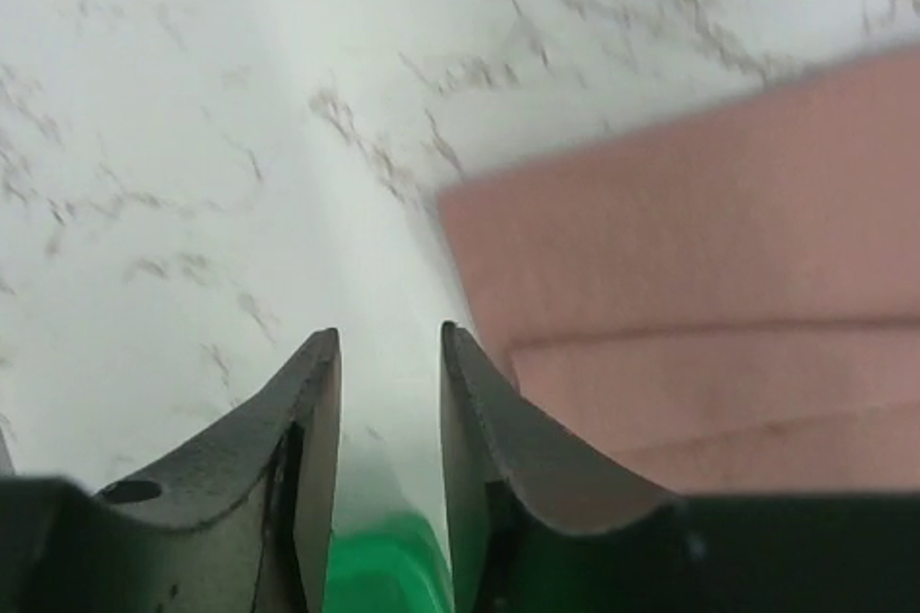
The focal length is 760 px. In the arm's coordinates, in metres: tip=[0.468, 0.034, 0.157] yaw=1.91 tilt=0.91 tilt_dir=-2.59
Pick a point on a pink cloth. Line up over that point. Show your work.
Pink cloth: pixel (748, 293)
Where the gripper would land: (489, 304)
Gap right in the image ~ 0.091 m
Gap up in the image ~ 0.005 m
Image right, in the arm's axes = (cos(yaw), sin(yaw)) = (cos(1.91), sin(1.91)) = (-0.333, 0.943)
Image up, in the arm's axes = (-sin(yaw), cos(yaw)) = (-0.943, -0.333)
Move = gap right * image right + gap up * image up = 0.091 * (-0.333, 0.943) + 0.005 * (-0.943, -0.333) = (-0.035, 0.084) m
Target = tip + move = (0.468, 0.034) + (-0.035, 0.084) = (0.433, 0.118) m
Length of the move = sqrt((-0.035)**2 + 0.084**2) = 0.091 m
Lined up already (within 0.02 m)? 0.091 >= 0.02, so no
